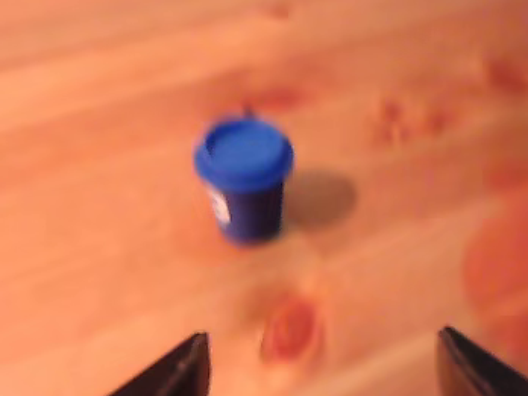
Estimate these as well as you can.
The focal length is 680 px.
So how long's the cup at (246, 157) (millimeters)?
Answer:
Best guess, 48 millimeters.
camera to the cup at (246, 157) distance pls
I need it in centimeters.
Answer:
24 centimeters from the camera.
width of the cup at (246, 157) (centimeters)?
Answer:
About 3 centimeters across.
